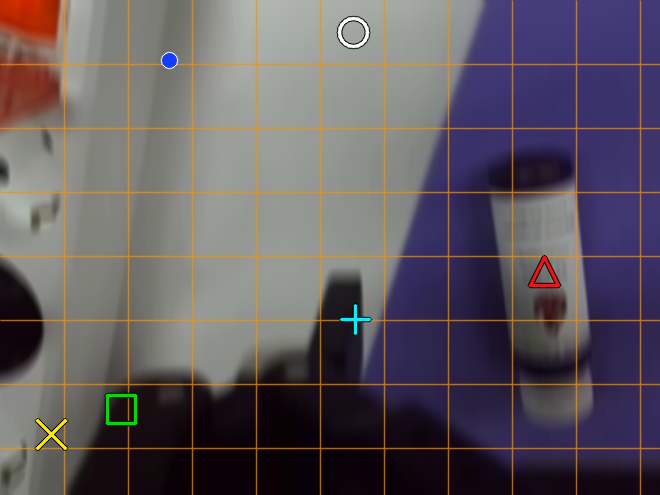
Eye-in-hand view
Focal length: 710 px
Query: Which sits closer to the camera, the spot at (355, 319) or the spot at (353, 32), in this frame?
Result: the spot at (355, 319)
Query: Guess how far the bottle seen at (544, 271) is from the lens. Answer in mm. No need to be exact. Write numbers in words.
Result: one hundred ninety millimetres
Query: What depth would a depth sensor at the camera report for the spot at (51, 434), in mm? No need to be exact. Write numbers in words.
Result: two hundred twenty-two millimetres
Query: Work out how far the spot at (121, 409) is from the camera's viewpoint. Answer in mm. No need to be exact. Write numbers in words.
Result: one hundred nine millimetres
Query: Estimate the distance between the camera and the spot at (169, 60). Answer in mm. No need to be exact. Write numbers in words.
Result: two hundred fourteen millimetres
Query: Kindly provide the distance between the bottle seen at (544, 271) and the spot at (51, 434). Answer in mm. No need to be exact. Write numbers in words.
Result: one hundred fifty-one millimetres
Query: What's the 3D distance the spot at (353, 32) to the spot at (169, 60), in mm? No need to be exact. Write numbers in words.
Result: fifty-five millimetres
